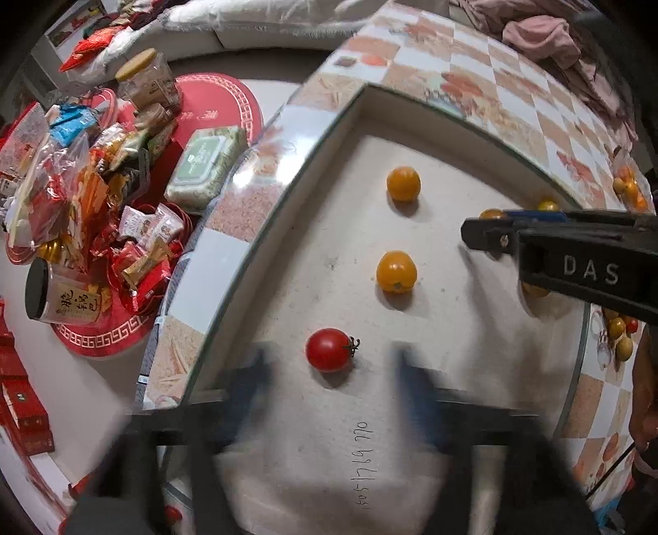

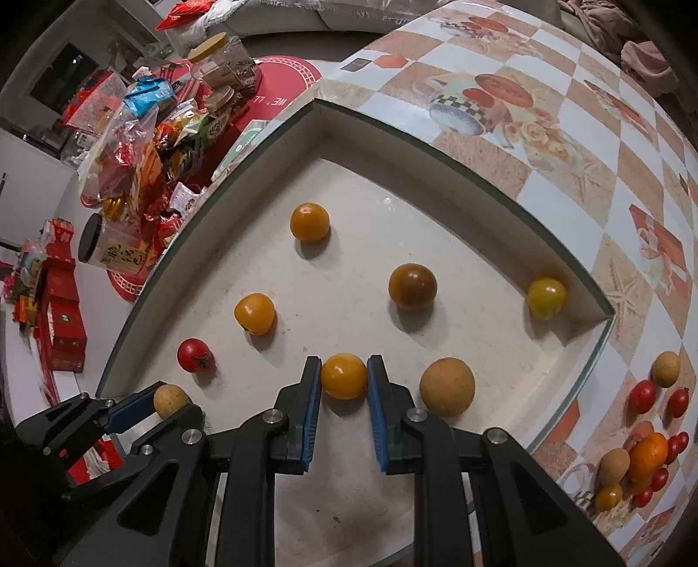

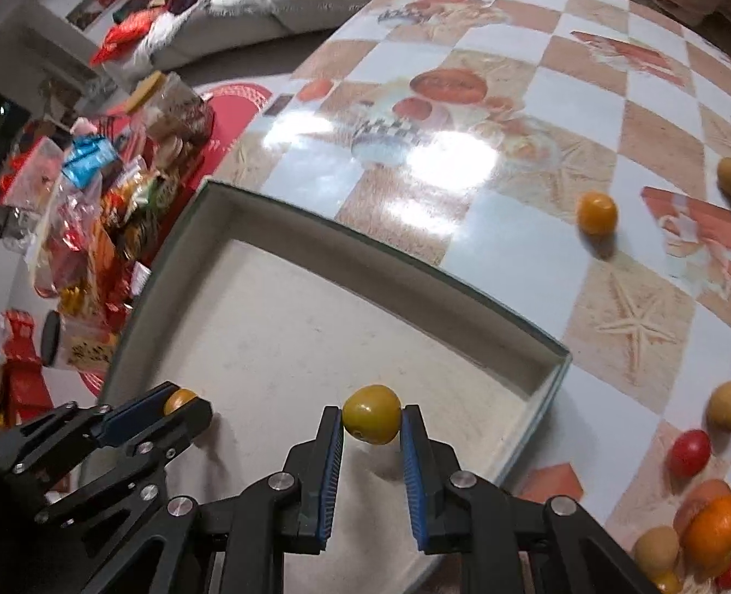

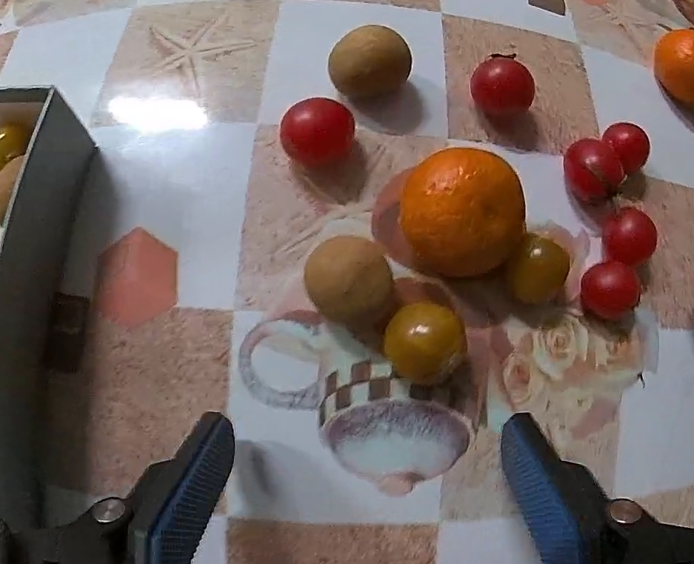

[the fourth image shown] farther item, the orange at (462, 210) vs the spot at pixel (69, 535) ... The orange at (462, 210)
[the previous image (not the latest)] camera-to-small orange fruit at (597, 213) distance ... 12 cm
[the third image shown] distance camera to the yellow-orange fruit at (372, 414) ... 11 cm
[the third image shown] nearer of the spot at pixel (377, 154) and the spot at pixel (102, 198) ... The spot at pixel (377, 154)
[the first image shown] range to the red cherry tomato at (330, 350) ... 11 cm
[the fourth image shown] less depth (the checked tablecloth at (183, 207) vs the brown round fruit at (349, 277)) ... The brown round fruit
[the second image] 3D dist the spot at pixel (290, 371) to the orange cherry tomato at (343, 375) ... 4 cm
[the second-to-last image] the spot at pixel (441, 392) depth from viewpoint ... 14 cm
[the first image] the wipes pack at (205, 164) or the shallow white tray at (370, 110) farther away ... The wipes pack
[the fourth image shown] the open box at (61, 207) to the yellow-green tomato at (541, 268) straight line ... 15 cm
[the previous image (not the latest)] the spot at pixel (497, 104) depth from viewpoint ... 17 cm
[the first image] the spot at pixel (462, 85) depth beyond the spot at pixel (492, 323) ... 6 cm
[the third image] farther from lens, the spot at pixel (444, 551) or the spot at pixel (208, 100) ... The spot at pixel (208, 100)
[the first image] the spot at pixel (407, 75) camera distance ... 19 cm
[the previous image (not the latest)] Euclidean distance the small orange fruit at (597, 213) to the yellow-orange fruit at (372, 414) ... 13 cm
